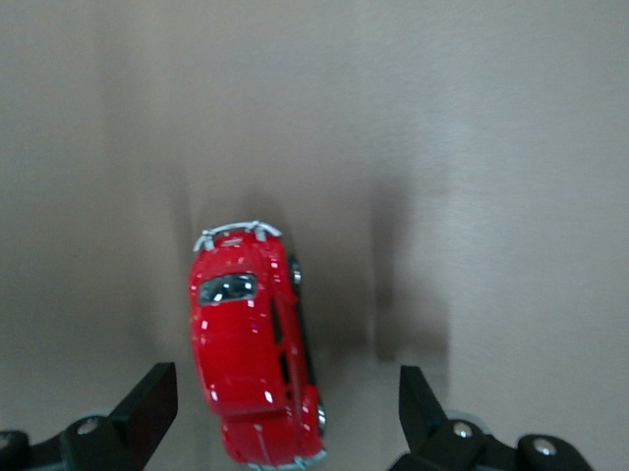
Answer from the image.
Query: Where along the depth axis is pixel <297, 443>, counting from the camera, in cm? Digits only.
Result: 14.6
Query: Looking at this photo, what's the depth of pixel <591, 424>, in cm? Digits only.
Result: 16.6
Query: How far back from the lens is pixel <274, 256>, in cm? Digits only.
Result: 14.6
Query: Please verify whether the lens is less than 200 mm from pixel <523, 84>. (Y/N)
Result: Y
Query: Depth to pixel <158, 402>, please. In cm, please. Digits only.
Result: 13.2
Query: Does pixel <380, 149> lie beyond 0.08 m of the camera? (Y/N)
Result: Y
